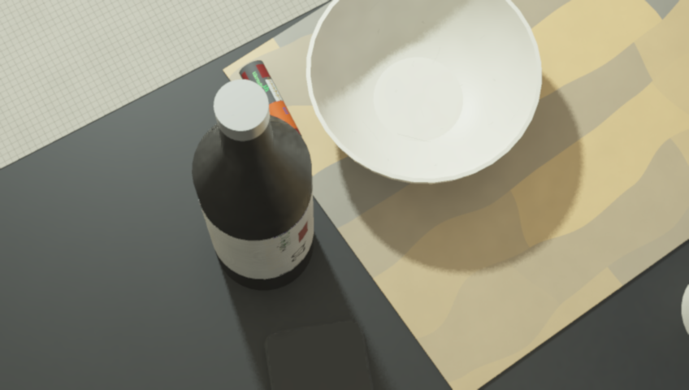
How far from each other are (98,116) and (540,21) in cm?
78.1

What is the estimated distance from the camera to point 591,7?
41.97 inches

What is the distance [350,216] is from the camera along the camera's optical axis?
3.323 feet

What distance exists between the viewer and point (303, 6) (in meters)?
1.730

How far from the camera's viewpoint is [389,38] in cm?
104.3

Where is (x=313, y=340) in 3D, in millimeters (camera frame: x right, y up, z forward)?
(-23, -108, 979)

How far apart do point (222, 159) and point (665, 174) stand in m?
0.406

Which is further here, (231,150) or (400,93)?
(400,93)

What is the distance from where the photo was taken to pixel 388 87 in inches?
40.91

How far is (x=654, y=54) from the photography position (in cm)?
105.5

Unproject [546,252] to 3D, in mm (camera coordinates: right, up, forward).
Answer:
(155, -44, 1007)

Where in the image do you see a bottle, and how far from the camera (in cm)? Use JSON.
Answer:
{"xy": [255, 190], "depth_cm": 79.3}

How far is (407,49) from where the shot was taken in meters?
1.047

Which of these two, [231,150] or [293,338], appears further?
[293,338]

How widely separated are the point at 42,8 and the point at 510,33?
89.3cm

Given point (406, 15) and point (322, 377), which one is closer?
point (322, 377)

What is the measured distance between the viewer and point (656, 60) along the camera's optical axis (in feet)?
3.457

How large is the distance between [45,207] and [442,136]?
313 mm
